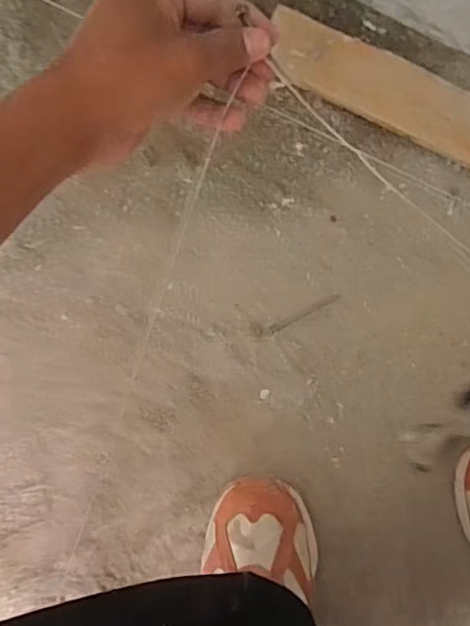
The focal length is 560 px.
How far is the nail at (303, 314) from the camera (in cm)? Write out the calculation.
Edge pixels: (267, 333), (340, 295)
Physical size ~ 7.9 cm
Size in the image = sqrt((340 - 267)**2 + (333 - 295)**2) = 82 px
Distance from the camera = focal length * physical size / size in the image = 560 * 7.9 / 82 = 54.0 cm
